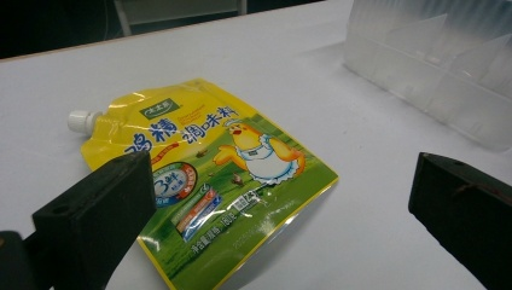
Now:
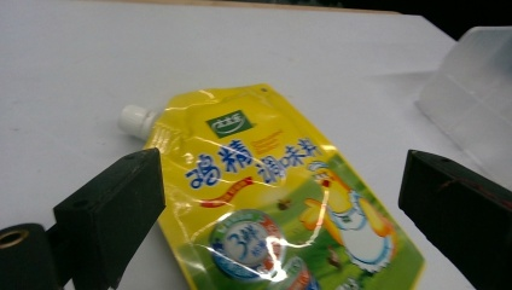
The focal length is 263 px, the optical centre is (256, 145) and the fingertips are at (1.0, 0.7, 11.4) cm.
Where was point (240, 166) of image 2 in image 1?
[167, 135]
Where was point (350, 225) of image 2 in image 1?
[256, 156]
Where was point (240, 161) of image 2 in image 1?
[167, 132]
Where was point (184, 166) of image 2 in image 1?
[122, 144]
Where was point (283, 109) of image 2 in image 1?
[210, 91]
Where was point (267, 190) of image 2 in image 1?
[189, 147]
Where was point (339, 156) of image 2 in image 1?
[260, 115]
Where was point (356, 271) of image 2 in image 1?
[257, 185]
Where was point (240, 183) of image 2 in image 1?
[168, 147]
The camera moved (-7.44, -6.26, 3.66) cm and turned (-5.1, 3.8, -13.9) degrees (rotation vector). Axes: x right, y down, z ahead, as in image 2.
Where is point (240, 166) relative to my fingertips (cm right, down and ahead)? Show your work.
In image 1: (167, 135)
Lens distortion: small
Corrected for the turn = (167, 135) rotated by (5.1, -3.8, 13.9) degrees = (154, 87)
Disparity in x = 154 - 240 = -86 px
Pixels from centre = 154 - 256 = -102 px
Depth = (focal length × move right - pixels from centre × move ahead) / disparity = (263 × (-7.44) - (-102) × 3.66) / (-86) = (-1956.72 - (-373.32)) / (-86) = -1583.4 / (-86) = 18.4 cm
Right of the camera = (x - centre x) × depth / focal length = (240 - 256) × 18.4 / 263 = -1.1 cm
Down from the camera = (y - centre y) × depth / focal length = (166 - 145) × 18.4 / 263 = 1.5 cm
Offset = (right, down, depth) - fingertips = (-1.1, 1.5, 18.4) - (1.0, 0.7, 11.4) = (-2.1, 0.8, 7.0) cm
Between the fingers? no
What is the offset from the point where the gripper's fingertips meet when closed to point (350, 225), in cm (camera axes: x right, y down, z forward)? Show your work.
In image 1: (256, 156)
Lens distortion: small
Corrected for the turn = (256, 156) rotated by (5.1, -3.8, 13.9) degrees = (239, 130)
Disparity in x = 239 - 350 = -111 px
Pixels from centre = 239 - 256 = -17 px
Depth = (focal length × move right - pixels from centre × move ahead) / disparity = (263 × (-7.44) - (-17) × 3.66) / (-111) = (-1956.72 - (-62.22)) / (-111) = -1894.5 / (-111) = 17.1 cm
Right of the camera = (x - centre x) × depth / focal length = (350 - 256) × 17.1 / 263 = 6.1 cm
Down from the camera = (y - centre y) × depth / focal length = (225 - 145) × 17.1 / 263 = 5.2 cm
Offset = (right, down, depth) - fingertips = (6.1, 5.2, 17.1) - (1.0, 0.7, 11.4) = (5.1, 4.5, 5.7) cm
Between the fingers? no
